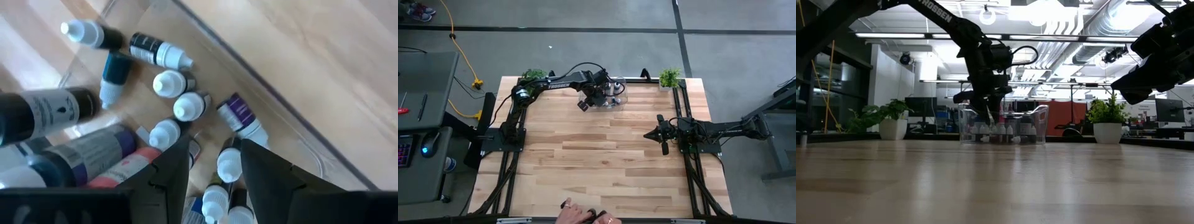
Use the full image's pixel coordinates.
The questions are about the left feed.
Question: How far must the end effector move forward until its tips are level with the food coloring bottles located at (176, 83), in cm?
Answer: 2.9 centimetres.

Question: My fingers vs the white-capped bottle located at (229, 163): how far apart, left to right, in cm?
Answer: 0.8 centimetres to the right.

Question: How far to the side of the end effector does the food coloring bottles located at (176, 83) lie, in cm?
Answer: 2.6 centimetres to the left.

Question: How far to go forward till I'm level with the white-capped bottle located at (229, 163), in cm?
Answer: 1.1 centimetres.

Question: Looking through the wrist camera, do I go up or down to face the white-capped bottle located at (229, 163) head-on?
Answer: Down.

